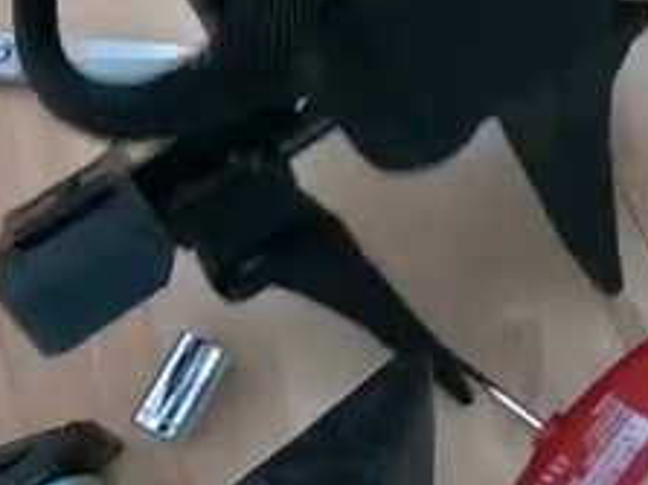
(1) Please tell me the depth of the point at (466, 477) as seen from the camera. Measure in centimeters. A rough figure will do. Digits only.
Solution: 24
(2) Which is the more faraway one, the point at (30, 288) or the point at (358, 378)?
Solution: point at (358, 378)
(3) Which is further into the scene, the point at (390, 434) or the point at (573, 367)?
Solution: point at (573, 367)
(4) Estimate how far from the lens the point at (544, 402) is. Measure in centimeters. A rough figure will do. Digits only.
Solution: 24
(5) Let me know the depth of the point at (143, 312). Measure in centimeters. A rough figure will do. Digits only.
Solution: 27
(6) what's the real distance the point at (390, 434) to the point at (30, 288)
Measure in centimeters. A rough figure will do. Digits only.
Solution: 12
